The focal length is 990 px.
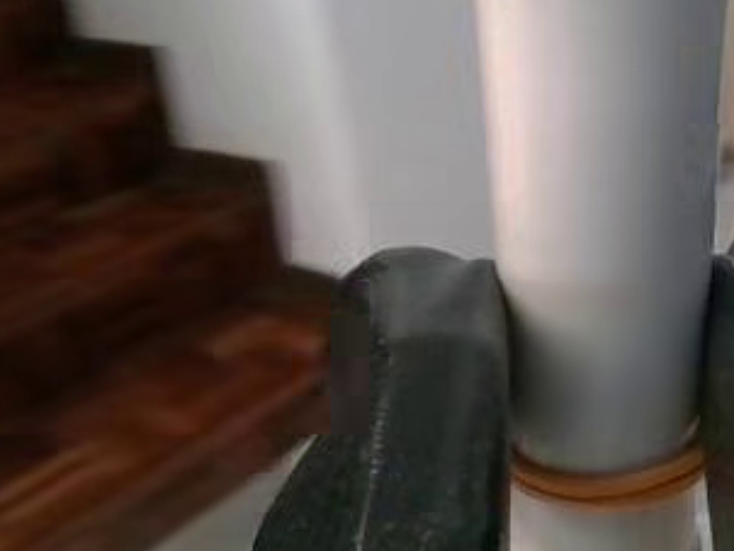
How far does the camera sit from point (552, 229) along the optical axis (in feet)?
0.27

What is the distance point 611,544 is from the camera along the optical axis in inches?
3.89

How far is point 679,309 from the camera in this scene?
8.6cm

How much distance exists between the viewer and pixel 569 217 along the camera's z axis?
0.08m

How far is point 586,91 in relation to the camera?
7.5cm

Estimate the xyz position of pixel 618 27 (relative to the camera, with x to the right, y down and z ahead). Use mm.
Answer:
(19, -19, 72)

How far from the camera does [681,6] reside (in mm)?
71

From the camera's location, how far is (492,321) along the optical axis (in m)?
0.09

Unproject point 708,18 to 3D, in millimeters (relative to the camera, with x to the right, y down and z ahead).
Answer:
(26, -20, 74)

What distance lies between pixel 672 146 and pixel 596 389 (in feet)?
0.08

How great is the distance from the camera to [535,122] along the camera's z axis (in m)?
0.08

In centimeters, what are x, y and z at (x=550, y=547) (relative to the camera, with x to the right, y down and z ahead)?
(1.9, 2.8, 10.1)

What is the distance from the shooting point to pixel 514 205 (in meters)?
0.09

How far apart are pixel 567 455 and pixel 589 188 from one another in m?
0.03
